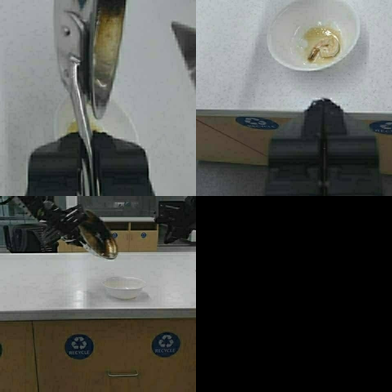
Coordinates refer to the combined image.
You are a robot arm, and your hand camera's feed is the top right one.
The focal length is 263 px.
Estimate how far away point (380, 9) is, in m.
0.448
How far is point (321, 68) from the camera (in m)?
0.387
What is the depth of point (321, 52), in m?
0.433
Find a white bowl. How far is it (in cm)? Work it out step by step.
Position in the image: (283, 45)
Endpoints: (267, 35), (359, 35)
Span in the image = 359 − 267 = 92 px
Physical span ≈ 14.7 cm
Depth = focal length × physical span / span in the image = 263 × 14.7 / 92 = 42.0 cm
